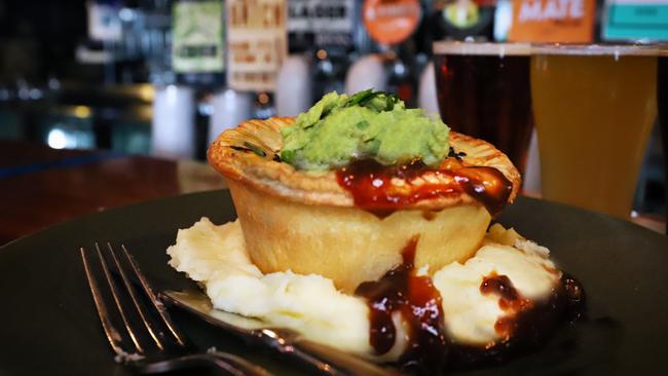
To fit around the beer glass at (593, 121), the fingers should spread 0.10 meters.
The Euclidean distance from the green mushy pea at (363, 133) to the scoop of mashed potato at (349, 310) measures 0.07 meters.
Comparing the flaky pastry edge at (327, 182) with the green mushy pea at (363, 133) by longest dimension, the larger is the flaky pastry edge.
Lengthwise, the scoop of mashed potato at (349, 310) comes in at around 0.14 meters.
